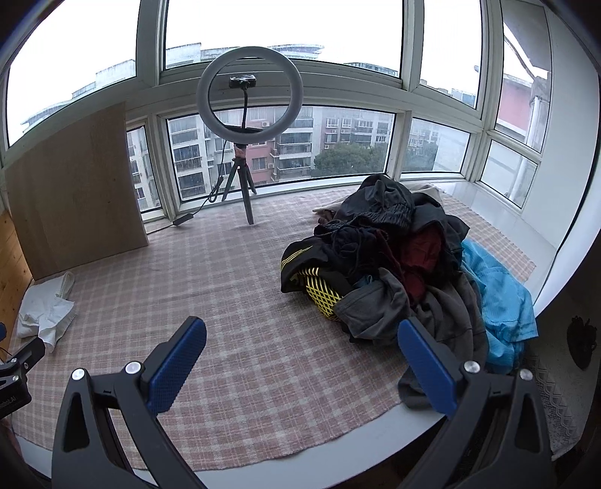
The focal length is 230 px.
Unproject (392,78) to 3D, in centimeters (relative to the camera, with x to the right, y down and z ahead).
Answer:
(34.1, -64.1, 62.2)

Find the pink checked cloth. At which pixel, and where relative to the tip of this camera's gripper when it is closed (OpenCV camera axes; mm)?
[225,301], offset (-144, 58, 290)

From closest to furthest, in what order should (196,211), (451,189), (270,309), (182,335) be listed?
(182,335) < (270,309) < (196,211) < (451,189)

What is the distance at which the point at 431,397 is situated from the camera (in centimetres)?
6.8

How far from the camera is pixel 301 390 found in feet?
0.971

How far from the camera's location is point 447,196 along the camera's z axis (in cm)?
87.3

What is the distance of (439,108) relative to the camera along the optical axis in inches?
28.22

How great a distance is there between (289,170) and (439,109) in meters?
0.720

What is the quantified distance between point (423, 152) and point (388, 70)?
46.8 cm

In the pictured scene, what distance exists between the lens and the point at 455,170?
1.117 m

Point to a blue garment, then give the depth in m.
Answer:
(495, 296), 0.368 m

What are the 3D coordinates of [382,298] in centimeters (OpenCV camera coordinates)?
(12.8, 7.1, 33.5)

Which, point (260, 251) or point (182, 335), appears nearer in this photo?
point (182, 335)

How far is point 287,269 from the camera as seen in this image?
0.411m

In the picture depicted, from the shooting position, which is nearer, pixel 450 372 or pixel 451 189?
pixel 450 372

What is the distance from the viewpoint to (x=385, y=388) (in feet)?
0.967

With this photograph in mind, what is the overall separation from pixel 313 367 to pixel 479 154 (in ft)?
4.882

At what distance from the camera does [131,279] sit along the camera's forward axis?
438 mm

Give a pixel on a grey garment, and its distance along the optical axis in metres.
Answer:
(443, 331), 0.308 metres

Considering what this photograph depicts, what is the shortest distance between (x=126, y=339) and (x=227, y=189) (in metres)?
0.491
